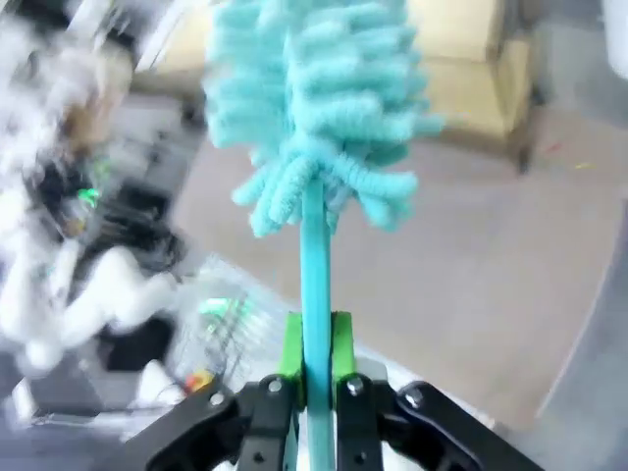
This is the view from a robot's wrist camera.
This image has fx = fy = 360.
1. How far does the camera sit from the teal fluffy duster at [314, 108]?
(A) 9 cm (B) 18 cm
(A)
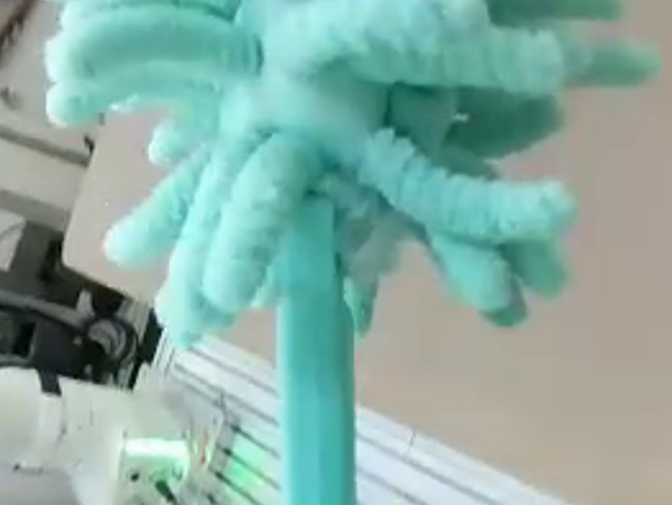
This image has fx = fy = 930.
2. How far does the camera sit from the point at [252, 383]?
(A) 162 cm (B) 105 cm
(B)
